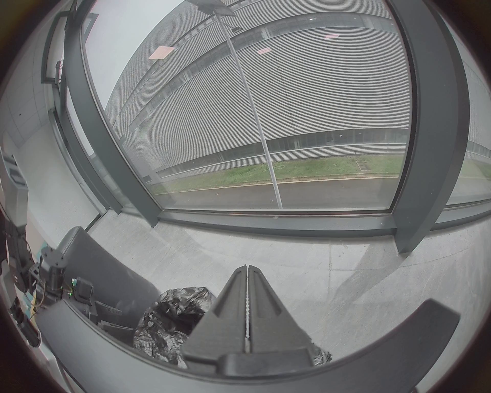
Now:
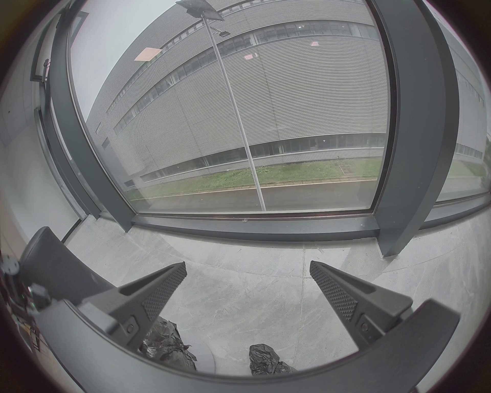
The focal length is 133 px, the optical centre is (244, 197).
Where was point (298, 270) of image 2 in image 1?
[325, 263]
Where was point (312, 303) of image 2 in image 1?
[337, 292]
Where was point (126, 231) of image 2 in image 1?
[152, 226]
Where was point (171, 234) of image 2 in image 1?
[200, 229]
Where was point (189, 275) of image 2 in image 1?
[223, 268]
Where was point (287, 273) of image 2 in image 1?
[315, 265]
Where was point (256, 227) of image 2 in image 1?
[286, 224]
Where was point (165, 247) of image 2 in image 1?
[195, 242]
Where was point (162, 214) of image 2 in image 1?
[188, 210]
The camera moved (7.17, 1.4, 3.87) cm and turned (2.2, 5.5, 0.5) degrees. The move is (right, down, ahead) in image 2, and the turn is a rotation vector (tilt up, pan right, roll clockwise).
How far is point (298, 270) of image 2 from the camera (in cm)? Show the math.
Match in image 1: (325, 263)
Lens distortion: too large to triangulate
Depth ≈ 33.7 cm
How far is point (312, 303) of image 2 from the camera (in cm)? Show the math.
Match in image 1: (337, 292)
Lens distortion: too large to triangulate
Depth ≈ 25.5 cm
